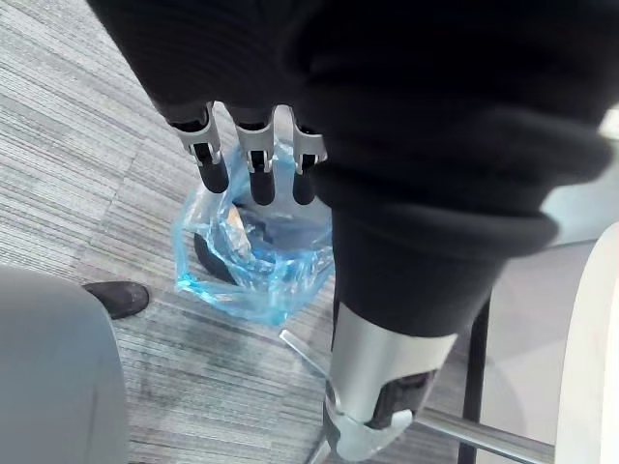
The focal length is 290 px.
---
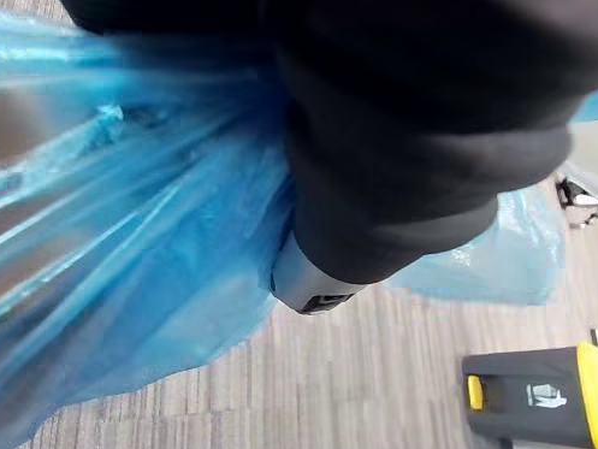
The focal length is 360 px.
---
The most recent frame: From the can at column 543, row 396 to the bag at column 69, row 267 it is 160.7 cm.
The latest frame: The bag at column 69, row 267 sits 10.2 cm from the camera.
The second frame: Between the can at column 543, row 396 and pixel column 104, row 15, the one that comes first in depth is pixel column 104, row 15.
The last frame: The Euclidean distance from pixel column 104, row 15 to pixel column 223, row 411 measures 78.1 cm.
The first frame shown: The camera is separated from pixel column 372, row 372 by 9.3 cm.
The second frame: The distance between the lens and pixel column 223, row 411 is 72.4 cm.
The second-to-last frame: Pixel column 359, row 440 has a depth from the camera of 11.5 cm.
